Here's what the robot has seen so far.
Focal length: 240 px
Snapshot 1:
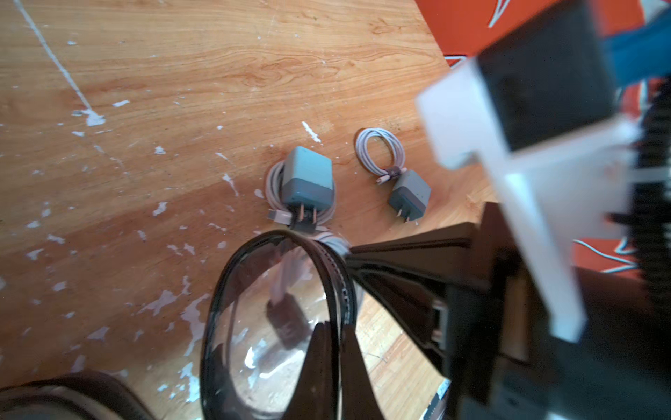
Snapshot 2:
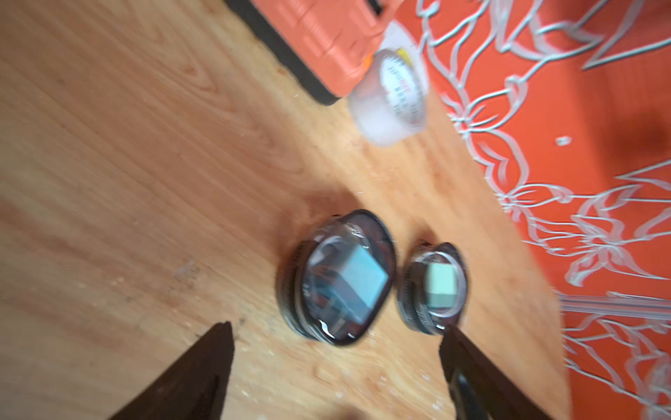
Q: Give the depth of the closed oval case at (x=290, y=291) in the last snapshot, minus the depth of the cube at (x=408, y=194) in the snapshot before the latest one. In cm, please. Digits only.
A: -10.6
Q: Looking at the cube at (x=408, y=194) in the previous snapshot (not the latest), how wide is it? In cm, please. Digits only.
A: 4.6
